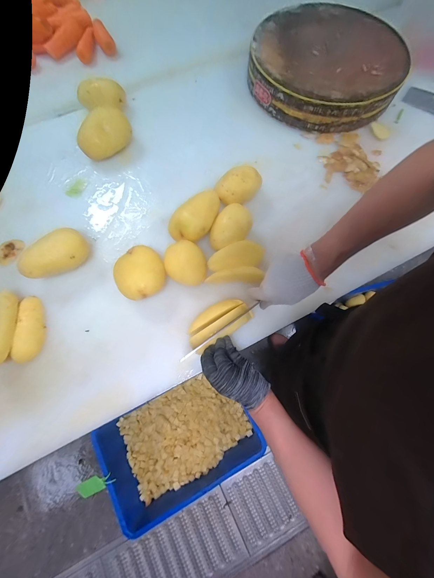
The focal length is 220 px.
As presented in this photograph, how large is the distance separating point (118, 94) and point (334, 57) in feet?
2.046

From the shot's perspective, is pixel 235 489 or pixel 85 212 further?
pixel 235 489

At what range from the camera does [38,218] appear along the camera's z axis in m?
0.538

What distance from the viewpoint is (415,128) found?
2.151ft

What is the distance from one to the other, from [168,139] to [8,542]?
6.349 ft

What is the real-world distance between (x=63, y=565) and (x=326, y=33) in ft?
7.929

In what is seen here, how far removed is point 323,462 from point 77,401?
0.414 m

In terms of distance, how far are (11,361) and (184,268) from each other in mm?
378

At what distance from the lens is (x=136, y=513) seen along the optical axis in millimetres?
938

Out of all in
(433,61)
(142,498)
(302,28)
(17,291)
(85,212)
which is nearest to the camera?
(17,291)

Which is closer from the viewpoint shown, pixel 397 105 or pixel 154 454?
pixel 397 105

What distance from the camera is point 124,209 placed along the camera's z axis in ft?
1.832

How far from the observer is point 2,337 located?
40.9 centimetres

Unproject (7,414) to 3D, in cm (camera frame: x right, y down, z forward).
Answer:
(-38.2, 23.0, 40.9)

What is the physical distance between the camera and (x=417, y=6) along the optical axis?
0.709m

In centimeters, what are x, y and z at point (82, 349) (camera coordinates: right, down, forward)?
(-26.6, 11.9, 44.3)

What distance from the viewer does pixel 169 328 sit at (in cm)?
47.0

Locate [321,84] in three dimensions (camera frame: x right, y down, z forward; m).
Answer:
(0.285, -0.557, 0.607)

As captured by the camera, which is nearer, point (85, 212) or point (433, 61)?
point (85, 212)

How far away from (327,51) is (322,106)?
252 mm

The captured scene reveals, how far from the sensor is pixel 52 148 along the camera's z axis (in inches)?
23.46

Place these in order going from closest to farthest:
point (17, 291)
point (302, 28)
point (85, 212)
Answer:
1. point (17, 291)
2. point (85, 212)
3. point (302, 28)

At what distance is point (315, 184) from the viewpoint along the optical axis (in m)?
0.597
